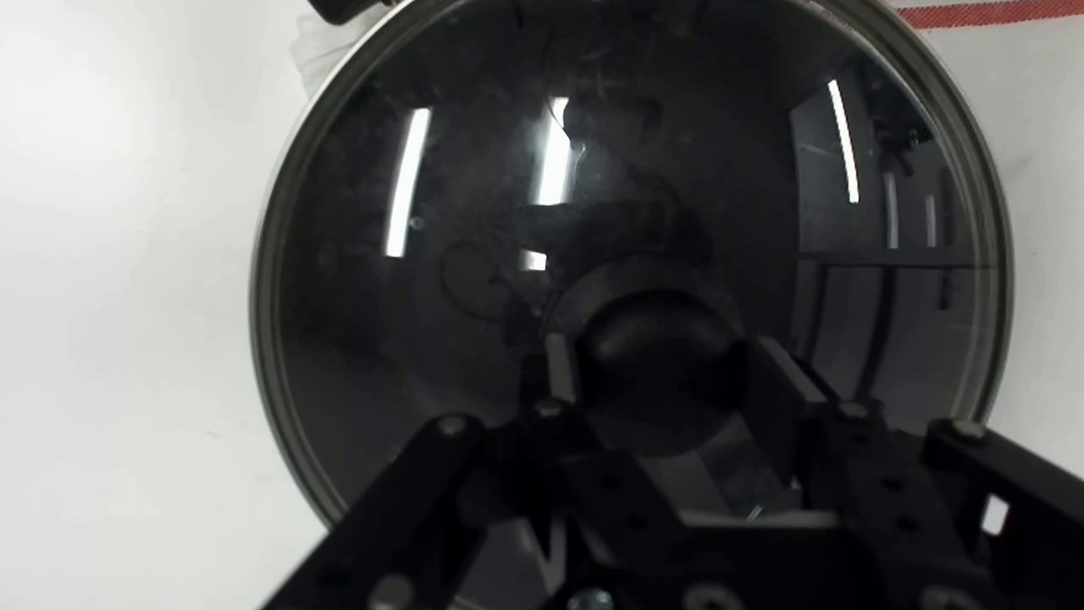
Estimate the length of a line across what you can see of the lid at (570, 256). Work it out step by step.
Actual size ~ 25.0 cm
Endpoints: (255, 262), (1008, 250)
Size in the image = sqrt((1008 - 255)**2 + (262 - 250)**2) = 753 px
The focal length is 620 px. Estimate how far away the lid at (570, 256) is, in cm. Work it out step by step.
Distance from the camera = focal length * actual size / size in the image = 620 * 25.0 / 753 = 20.6 cm
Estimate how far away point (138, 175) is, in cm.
31.4
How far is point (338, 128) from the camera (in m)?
0.207
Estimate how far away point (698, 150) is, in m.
0.207
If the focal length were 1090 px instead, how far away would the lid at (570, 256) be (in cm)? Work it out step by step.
Distance from the camera = focal length * actual size / size in the image = 1090 * 25.0 / 753 = 36.2 cm
